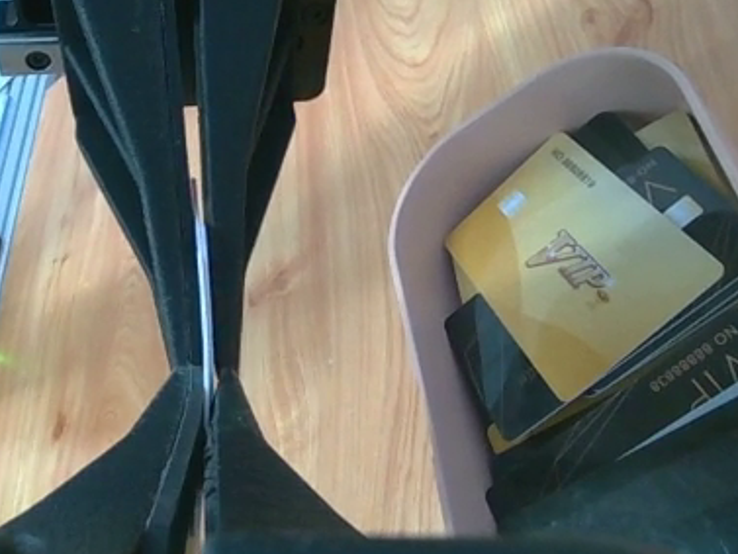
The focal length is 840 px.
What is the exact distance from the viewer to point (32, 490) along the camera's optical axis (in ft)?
1.487

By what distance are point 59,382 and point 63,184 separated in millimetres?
180

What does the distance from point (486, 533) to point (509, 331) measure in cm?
6.0

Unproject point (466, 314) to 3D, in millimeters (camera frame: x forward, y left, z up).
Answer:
(280, -30, -12)

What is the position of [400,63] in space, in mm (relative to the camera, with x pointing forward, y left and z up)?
(397, -13, 99)

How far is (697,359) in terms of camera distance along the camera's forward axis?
224mm

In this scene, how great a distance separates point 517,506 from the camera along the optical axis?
242 millimetres

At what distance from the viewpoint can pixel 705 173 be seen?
9.90 inches

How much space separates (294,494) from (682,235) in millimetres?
184

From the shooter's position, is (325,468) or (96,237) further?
(96,237)

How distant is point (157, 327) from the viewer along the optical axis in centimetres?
43.8

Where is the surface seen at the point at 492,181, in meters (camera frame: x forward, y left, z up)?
(0.303, -0.042, 0.033)

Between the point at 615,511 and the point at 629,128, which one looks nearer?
the point at 615,511

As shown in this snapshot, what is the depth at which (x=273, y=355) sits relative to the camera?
0.369m

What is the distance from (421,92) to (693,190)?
0.157 meters

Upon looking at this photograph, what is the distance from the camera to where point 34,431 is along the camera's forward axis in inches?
18.84

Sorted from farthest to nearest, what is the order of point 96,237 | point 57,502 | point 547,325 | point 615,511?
point 96,237 → point 547,325 → point 615,511 → point 57,502

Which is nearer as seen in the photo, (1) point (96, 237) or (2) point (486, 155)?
(2) point (486, 155)

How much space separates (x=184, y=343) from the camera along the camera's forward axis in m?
0.150

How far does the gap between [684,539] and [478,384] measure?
0.071m

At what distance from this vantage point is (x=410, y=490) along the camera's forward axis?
0.295m

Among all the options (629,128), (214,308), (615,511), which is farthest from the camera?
(629,128)

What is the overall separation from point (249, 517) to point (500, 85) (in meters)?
0.293
